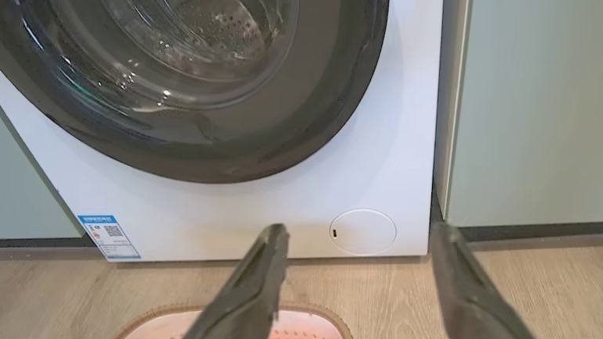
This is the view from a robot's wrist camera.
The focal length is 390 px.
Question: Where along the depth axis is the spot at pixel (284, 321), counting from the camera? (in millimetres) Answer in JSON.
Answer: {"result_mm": 486}

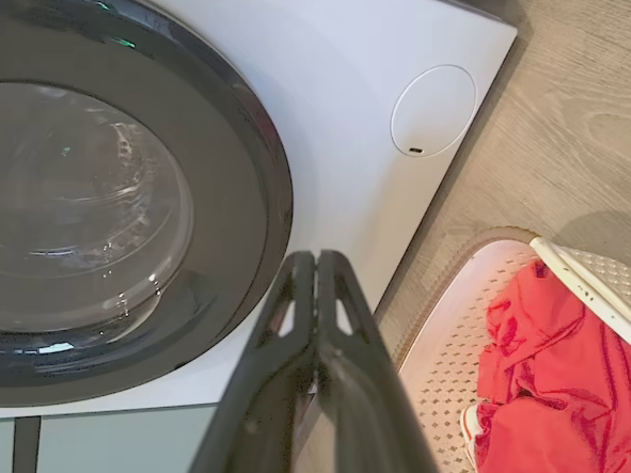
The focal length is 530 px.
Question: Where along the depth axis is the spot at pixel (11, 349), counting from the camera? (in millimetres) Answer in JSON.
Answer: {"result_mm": 587}

